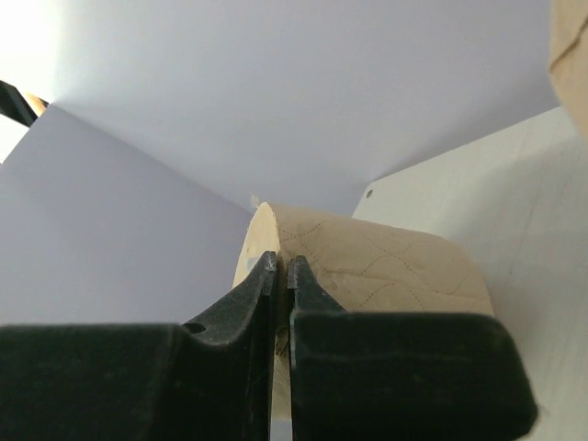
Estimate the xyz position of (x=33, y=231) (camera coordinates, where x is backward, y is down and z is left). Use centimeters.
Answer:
(-62.6, 2.3, 46.8)

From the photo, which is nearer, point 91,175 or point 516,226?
point 516,226

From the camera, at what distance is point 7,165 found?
0.63m

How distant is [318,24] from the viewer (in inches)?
11.56

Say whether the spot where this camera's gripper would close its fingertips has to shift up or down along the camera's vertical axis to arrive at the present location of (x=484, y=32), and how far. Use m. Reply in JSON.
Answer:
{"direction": "up", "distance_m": 0.136}

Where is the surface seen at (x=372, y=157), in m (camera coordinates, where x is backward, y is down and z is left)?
(-0.410, -0.069, -0.081)

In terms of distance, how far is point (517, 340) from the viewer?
166mm

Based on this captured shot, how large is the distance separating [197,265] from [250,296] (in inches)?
25.89

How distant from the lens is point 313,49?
1.043 ft

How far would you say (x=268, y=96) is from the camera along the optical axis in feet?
1.32

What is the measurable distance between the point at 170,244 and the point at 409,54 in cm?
57.6

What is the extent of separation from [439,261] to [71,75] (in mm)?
606

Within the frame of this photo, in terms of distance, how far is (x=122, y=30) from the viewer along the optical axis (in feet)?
1.35

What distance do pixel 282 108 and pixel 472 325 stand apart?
403 mm

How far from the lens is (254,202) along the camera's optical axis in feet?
2.20

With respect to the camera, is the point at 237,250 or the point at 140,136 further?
the point at 237,250

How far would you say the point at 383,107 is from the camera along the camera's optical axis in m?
0.33

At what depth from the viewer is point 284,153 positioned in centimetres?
50.0

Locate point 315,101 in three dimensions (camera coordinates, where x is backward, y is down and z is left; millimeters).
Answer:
(-376, -121, -15)

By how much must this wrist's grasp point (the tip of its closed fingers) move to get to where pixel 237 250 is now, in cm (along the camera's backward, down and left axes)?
(-60.2, 5.0, 12.9)

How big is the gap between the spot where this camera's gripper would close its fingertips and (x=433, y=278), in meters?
0.07

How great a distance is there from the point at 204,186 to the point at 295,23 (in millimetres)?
480

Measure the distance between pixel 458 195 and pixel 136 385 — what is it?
10.87 inches

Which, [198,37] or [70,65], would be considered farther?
[70,65]

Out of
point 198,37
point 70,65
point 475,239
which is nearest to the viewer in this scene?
point 475,239

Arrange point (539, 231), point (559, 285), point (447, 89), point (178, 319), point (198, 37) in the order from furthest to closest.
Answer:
point (178, 319)
point (198, 37)
point (447, 89)
point (539, 231)
point (559, 285)

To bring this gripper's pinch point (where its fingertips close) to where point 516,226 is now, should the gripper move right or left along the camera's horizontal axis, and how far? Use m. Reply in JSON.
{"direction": "right", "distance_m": 0.126}
